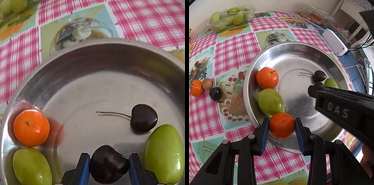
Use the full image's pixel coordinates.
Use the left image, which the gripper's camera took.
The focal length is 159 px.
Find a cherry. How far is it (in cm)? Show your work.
Pixel: (109, 165)
Edges: (92, 155), (121, 177)
Size in pixels = sqrt((121 - 92)^2 + (177 - 155)^2) = 36 px
Actual size ≈ 2.7 cm
Depth = focal length * actual size / size in pixels = 159 * 2.7 / 36 = 11.9 cm
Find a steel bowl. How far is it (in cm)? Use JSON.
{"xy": [79, 78], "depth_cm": 18.2}
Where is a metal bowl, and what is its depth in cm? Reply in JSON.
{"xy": [79, 57], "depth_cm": 16.9}
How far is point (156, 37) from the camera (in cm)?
18.8
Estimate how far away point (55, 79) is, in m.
0.18
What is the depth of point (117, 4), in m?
0.21
